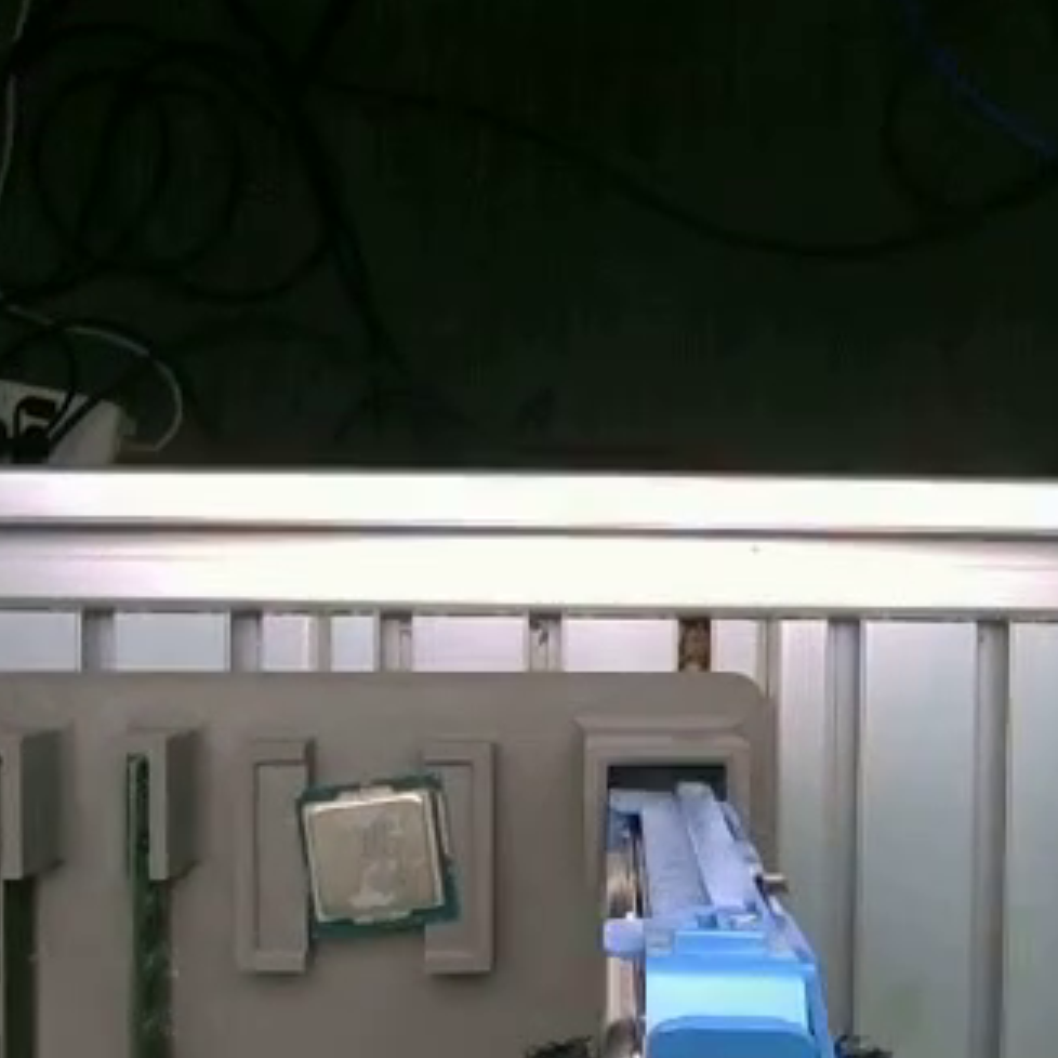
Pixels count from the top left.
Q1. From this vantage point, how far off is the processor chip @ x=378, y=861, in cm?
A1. Approximately 32.2 cm.

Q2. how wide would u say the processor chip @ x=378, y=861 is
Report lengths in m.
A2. roughly 0.035 m

